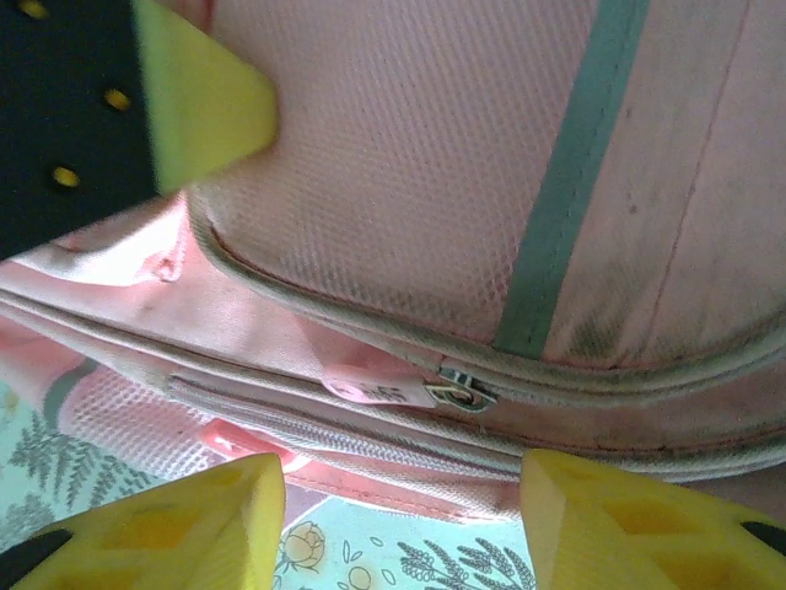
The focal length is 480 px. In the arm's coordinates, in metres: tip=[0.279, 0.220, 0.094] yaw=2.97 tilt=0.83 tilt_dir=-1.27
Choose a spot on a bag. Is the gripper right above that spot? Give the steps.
Bag: at (498, 246)
Where the gripper would land: (445, 469)
Offset right in the image ≈ 0.023 m
Offset up in the image ≈ 0.044 m
Image right, in the arm's axes = (cos(yaw), sin(yaw)) = (cos(2.97), sin(2.97)) = (-0.985, 0.171)
Image up, in the arm's axes = (-sin(yaw), cos(yaw)) = (-0.171, -0.985)
Move = offset right × image right + offset up × image up = 0.023 × (-0.985, 0.171) + 0.044 × (-0.171, -0.985) = (-0.030, -0.039) m
Goal = tip + move = (0.279, 0.220) + (-0.030, -0.039) = (0.249, 0.181) m
Distance to move = √((-0.030)² + (-0.039)²) = 0.049 m
Lined up (within 0.02 m)? 0.049 ≥ 0.02, so no
